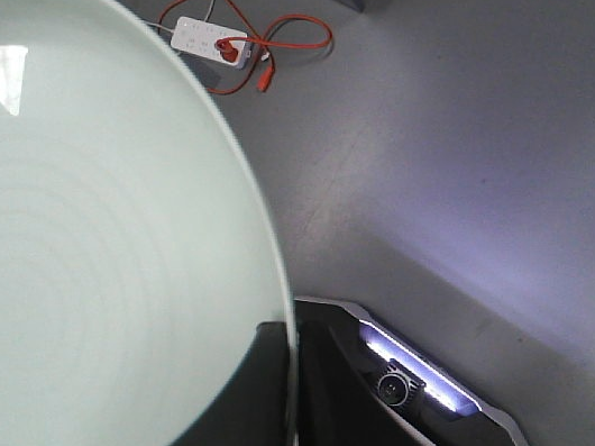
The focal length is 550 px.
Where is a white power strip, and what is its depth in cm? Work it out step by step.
Position in the image: (195, 36)
Edge pixels: (206, 59), (217, 24)
Span in pixels = √((217 − 206)² + (59 − 24)²) = 37 px
Actual span ≈ 8.1 cm
Depth = focal length × actual span / span in pixels = 550 × 8.1 / 37 = 120.4 cm
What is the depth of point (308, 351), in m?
0.102
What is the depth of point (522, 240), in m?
0.992
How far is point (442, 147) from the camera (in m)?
1.080
